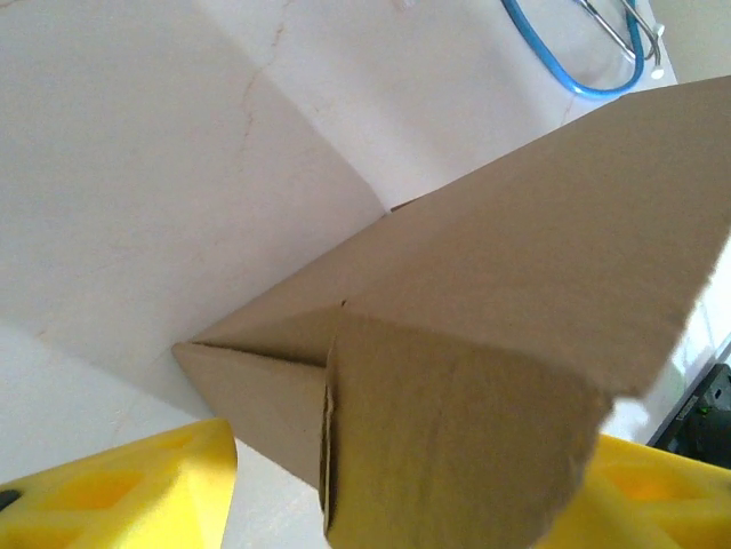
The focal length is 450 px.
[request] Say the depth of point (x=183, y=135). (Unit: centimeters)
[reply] Estimated at 22.5 centimeters.
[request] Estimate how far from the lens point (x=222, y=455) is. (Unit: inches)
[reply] It's about 3.4 inches away.
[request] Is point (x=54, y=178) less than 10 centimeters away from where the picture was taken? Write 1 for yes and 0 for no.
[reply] 0
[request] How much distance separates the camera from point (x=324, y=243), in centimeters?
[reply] It's roughly 25.6 centimeters from the lens.
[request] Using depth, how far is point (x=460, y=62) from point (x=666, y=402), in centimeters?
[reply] Close to 36.1 centimeters.
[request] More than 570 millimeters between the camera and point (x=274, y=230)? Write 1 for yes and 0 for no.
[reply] 0
